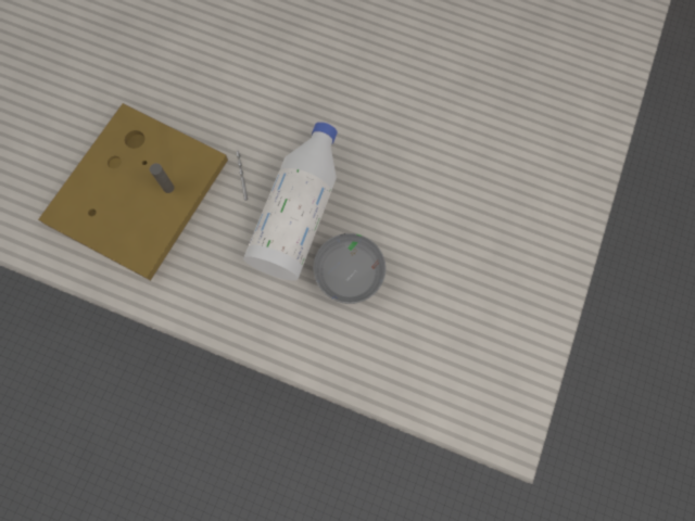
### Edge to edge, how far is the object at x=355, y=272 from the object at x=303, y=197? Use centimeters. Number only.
1.0

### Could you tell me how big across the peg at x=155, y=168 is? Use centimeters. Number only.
1.4

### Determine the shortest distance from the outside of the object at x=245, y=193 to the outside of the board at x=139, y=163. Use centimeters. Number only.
1.2

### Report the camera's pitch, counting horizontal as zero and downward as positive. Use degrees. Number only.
74

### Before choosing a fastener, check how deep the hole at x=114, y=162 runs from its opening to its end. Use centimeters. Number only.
0.6

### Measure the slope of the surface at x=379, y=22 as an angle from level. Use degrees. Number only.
0

